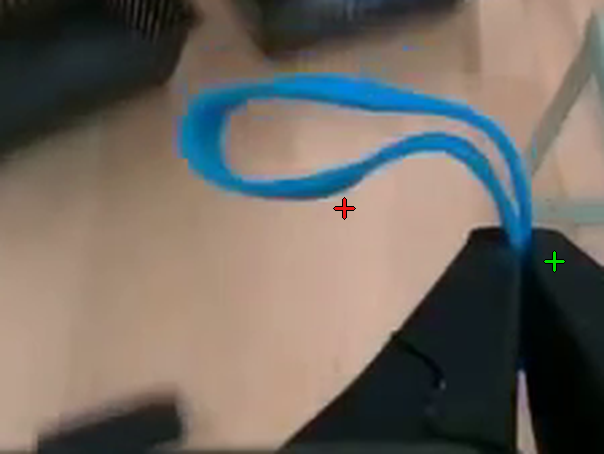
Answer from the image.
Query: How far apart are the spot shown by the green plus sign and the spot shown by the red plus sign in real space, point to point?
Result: ~0.352 metres
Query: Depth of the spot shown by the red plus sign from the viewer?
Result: ~0.443 metres
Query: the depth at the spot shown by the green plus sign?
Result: ~0.092 metres
